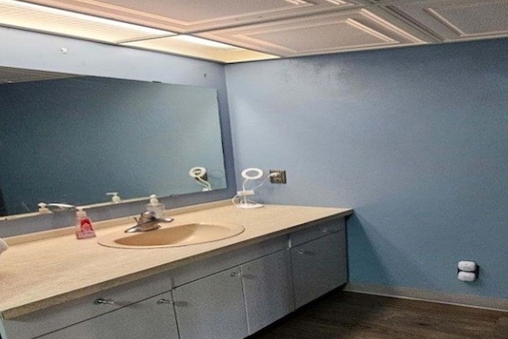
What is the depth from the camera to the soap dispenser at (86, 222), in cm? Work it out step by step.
Edges: (79, 208), (86, 239)
Real size across the view: about 17.2 cm
Apparent size = sqrt((86 - 79)^2 + (239 - 208)^2) = 32 px
Focal length: about 440 px
Distance from the camera = focal length * real size / apparent size = 440 * 17.2 / 32 = 236.5 cm
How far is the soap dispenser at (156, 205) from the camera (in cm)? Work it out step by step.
Edges: (156, 195), (156, 218)
Real size across the view: about 14.2 cm
Apparent size = 218 - 195 = 23 px
Distance from the camera = focal length * real size / apparent size = 440 * 14.2 / 23 = 271.7 cm
